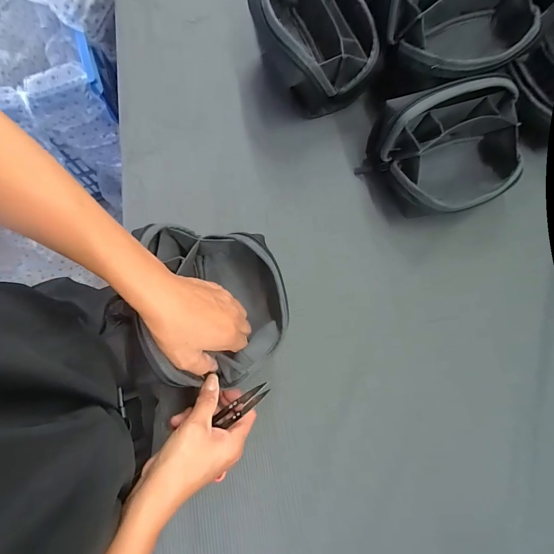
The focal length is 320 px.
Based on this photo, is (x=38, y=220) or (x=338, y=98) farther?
(x=338, y=98)

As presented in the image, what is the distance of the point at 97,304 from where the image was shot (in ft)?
1.192

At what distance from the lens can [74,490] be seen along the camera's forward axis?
185 millimetres

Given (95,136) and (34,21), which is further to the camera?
(34,21)

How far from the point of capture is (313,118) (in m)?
0.479

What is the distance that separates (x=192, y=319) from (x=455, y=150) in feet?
1.324

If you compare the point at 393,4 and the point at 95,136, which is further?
the point at 95,136

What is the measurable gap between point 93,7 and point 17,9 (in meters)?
0.613

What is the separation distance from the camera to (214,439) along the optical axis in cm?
28.1

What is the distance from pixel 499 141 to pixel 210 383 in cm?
45.9

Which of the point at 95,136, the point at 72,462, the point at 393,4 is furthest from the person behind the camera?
the point at 95,136

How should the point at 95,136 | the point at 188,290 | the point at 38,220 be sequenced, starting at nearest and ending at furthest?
1. the point at 38,220
2. the point at 188,290
3. the point at 95,136

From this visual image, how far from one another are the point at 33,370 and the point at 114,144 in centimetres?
107.3

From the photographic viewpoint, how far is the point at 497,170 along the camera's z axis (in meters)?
0.434

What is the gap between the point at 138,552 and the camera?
0.237 metres

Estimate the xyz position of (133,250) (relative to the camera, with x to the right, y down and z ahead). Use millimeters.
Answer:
(-111, -21, 248)

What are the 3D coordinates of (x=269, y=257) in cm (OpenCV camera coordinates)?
(-0.8, -2.0, 33.7)

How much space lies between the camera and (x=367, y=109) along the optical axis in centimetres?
48.9

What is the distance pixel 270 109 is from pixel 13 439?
49.9 centimetres

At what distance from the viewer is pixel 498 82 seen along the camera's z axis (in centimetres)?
36.1

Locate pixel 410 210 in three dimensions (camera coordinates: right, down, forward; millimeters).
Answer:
(169, -83, 406)

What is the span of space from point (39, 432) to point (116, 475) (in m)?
0.088

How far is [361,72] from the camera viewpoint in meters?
0.423
